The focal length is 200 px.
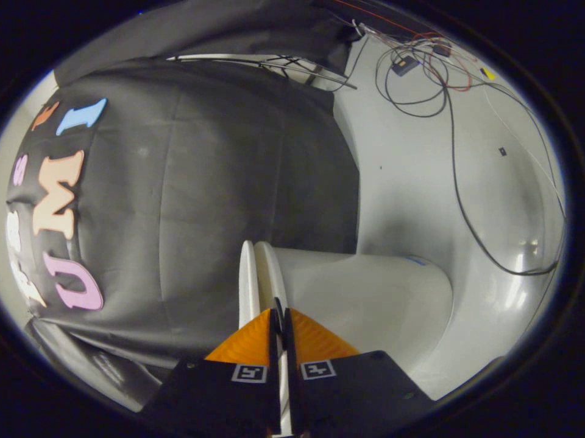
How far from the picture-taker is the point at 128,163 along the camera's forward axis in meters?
0.409

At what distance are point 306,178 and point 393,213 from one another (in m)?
0.276

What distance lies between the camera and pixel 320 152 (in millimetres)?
581

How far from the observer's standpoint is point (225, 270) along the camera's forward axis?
53.5 cm

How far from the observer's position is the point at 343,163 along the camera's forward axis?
612 mm

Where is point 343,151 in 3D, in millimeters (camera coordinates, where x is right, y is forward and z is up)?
(177, 617, 262)

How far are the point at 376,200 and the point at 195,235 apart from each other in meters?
0.546

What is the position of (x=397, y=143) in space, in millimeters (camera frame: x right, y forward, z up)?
(294, 448, 239)

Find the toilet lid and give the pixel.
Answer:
(248, 280)

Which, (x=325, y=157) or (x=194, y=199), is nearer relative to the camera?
(x=194, y=199)

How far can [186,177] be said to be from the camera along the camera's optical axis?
46.5 cm

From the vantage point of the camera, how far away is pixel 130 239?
0.445 meters

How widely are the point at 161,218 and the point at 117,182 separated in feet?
0.717

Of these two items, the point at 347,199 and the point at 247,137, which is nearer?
the point at 247,137

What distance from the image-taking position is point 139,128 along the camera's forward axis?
393 mm

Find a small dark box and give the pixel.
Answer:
[405, 64]

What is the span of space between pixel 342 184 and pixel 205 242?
465mm

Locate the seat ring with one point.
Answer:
[270,271]

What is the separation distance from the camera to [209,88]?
1.395ft

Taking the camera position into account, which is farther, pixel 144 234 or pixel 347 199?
pixel 347 199
